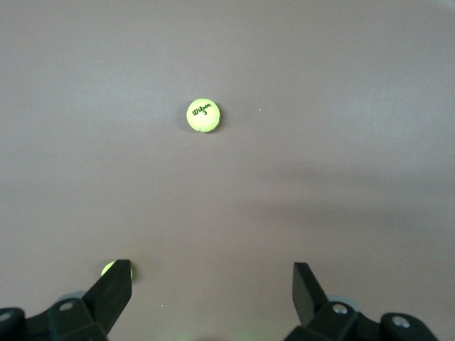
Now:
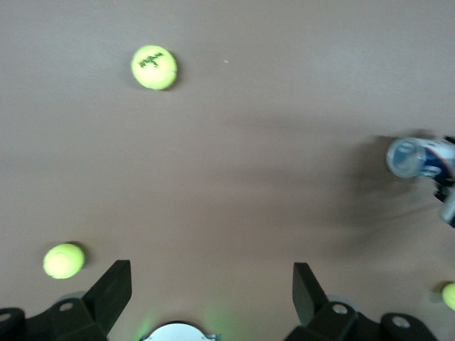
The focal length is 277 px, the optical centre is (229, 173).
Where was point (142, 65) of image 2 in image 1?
[195, 113]
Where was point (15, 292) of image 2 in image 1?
hidden
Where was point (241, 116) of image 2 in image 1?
[272, 153]
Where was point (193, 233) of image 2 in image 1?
[228, 257]
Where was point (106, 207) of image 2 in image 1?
[155, 229]
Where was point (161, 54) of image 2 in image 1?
[209, 105]
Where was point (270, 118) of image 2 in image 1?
[297, 156]
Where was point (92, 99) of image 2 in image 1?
[152, 140]
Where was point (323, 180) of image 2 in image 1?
[346, 211]
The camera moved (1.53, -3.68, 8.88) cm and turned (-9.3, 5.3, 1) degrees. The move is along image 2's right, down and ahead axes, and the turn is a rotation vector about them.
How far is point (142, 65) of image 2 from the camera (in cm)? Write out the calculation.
In image 1: (195, 113)
Lens distortion: small
With the camera's turn undone = (195, 113) rotated by (9.3, -5.3, -1) degrees = (165, 63)
Disparity in x = 165 - 142 = 23 px
Pixels from centre = 165 - 229 = -64 px
Depth = (focal length * move right - pixels from centre * move ahead) / disparity = (277 * 1.53 - (-64) * 8.88) / 23 = (423.81 - (-568.32)) / 23 = 992.13 / 23 = 43.1 cm
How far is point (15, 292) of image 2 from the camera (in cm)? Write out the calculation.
In image 1: hidden, so can't triangulate
Estimated depth ~ 59.6 cm
